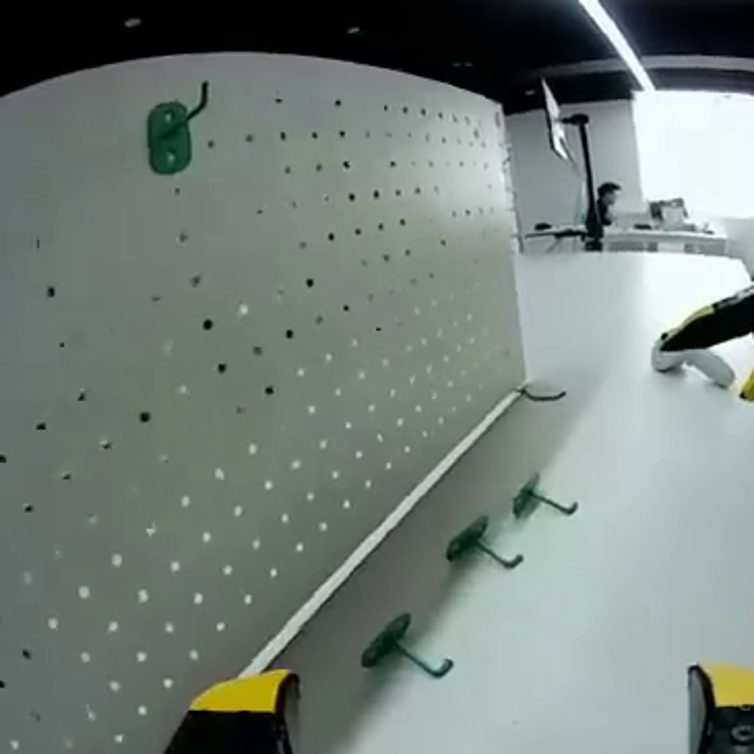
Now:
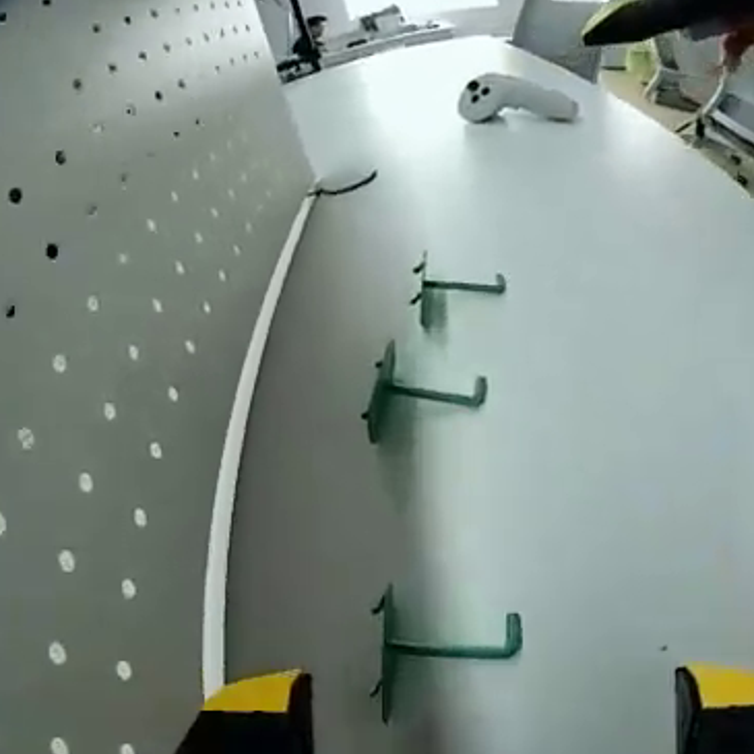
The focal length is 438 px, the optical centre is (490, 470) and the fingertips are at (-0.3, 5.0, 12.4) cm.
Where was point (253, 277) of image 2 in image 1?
[442, 438]
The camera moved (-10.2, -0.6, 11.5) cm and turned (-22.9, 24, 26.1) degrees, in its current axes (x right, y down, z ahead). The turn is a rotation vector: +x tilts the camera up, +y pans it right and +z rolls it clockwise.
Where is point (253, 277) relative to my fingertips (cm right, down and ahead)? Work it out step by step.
Match in image 1: (442, 438)
Lens distortion: too large to triangulate
Estimated depth ≈ 20.4 cm
Right of the camera ≈ -13.5 cm
Down from the camera ≈ -10.9 cm
Offset = (right, down, depth) − fingertips = (-13.5, -10.9, 20.4) − (-0.3, 5.0, 12.4) = (-13.2, -15.9, 8.0) cm
Would closing now pinch that exact spot? no
